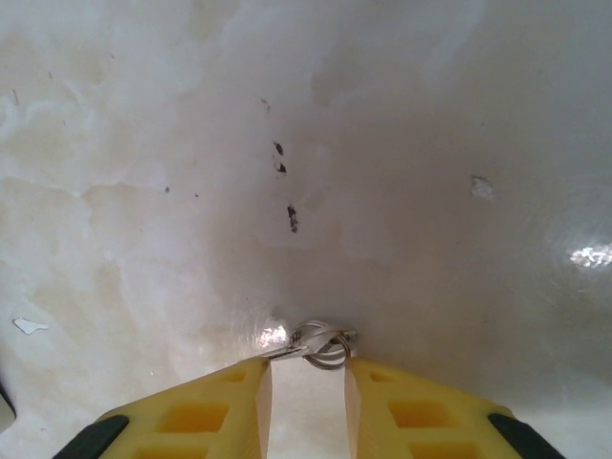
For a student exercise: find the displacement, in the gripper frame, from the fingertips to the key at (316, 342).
0.2 centimeters right, 0.6 centimeters up, 0.6 centimeters forward.

